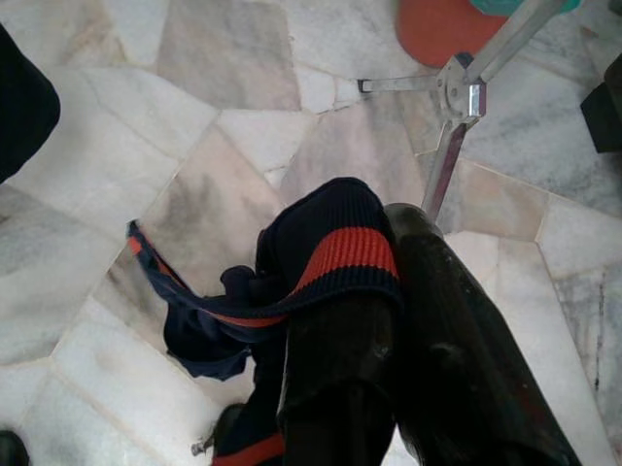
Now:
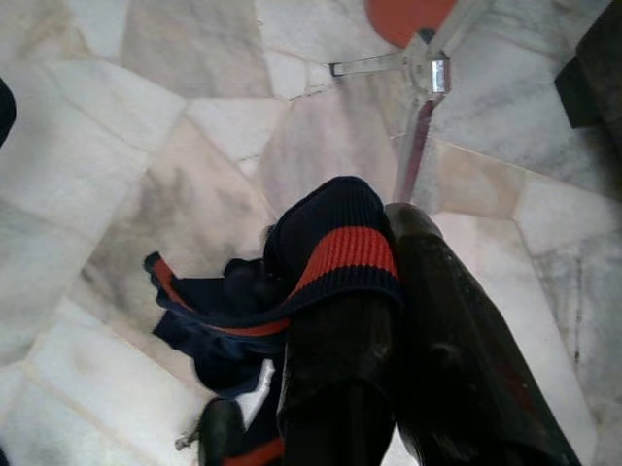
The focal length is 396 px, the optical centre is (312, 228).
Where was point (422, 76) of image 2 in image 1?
[457, 99]
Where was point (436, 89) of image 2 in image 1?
[471, 113]
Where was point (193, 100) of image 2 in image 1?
[224, 110]
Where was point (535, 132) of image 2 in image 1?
[559, 155]
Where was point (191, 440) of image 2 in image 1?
[207, 445]
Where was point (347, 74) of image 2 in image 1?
[375, 91]
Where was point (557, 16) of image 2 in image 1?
[585, 41]
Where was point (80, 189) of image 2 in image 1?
[110, 192]
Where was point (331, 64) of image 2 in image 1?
[360, 80]
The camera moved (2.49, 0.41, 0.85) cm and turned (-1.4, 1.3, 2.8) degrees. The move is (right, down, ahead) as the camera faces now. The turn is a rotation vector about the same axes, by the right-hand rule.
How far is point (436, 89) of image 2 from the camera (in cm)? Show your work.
Same point in image 1: (471, 113)
Lens distortion: small
Corrected for the turn = (471, 113) rotated by (1.4, -1.3, -2.8) degrees = (456, 96)
Disparity in x = 456 - 436 = 20 px
Pixels from centre = 456 - 312 = 144 px
Depth = (focal length * move right - pixels from centre * move ahead) / disparity = (396 * 2.49 - 144 * 0.85) / 20 = (986.04 - 122.4) / 20 = 863.64 / 20 = 43.2 cm
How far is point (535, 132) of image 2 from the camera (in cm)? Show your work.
Same point in image 1: (559, 155)
Lens distortion: small
Corrected for the turn = (559, 155) rotated by (1.4, -1.3, -2.8) degrees = (544, 134)
Disparity in x = 544 - 535 = 9 px, too small to triangulate
Estimated depth ~ 83.9 cm
